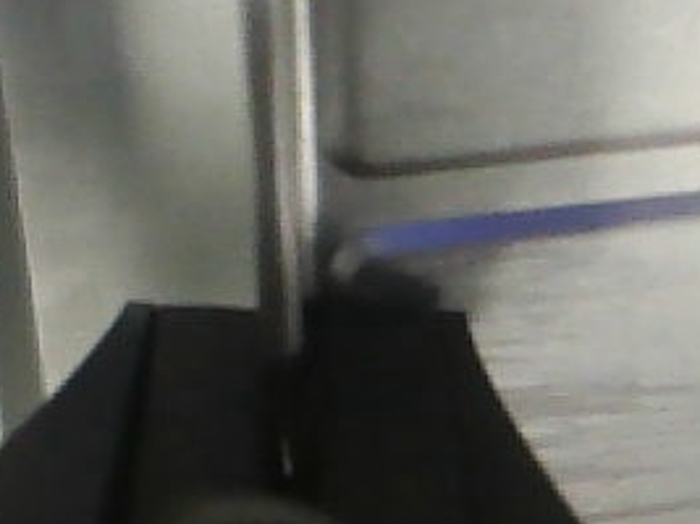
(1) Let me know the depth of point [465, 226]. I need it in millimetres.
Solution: 127 mm
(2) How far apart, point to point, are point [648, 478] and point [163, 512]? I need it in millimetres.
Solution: 72 mm
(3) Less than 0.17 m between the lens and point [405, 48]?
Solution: yes
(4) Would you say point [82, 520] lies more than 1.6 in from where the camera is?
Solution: yes
